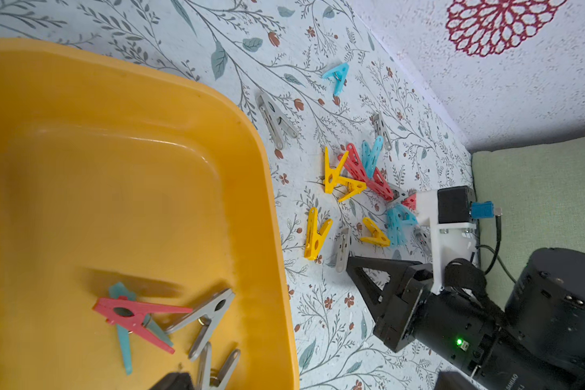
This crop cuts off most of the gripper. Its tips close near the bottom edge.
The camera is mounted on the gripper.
From the hand's current position, the grey clothespin at (275, 119) is to the left.
The approach-axis offset between the TCP and the grey clothespin at (275, 119) is 25 centimeters.
The horizontal and vertical correction to target the teal clothespin at (337, 72) is 3 centimeters to the right and 11 centimeters up.
To point right at the grey clothespin at (275, 119), the image-frame shift for the gripper is up.
From the viewpoint of this photo, the yellow clothespin at (316, 237) is 30 centimeters away.
